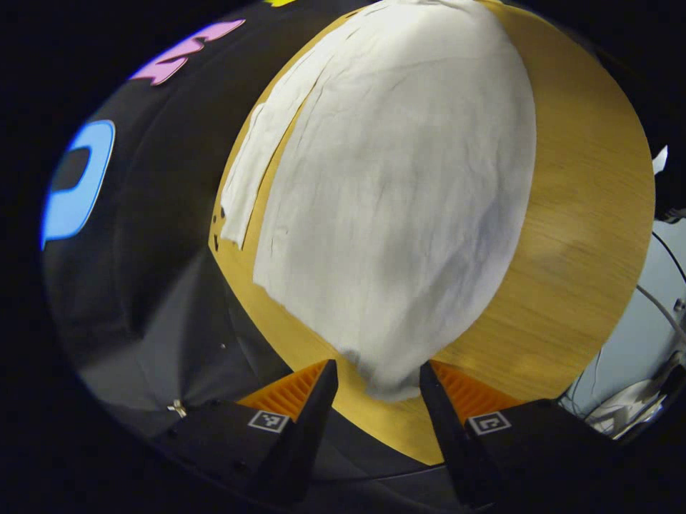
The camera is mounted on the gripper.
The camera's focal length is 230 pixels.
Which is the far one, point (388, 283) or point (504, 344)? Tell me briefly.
Probably point (388, 283).

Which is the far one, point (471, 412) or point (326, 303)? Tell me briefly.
Probably point (326, 303).

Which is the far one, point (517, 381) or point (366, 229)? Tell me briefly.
Probably point (366, 229).

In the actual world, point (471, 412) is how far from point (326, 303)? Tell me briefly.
15.2 centimeters

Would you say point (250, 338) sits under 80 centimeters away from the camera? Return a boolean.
true

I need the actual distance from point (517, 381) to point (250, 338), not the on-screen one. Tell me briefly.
67.0 centimeters or so.

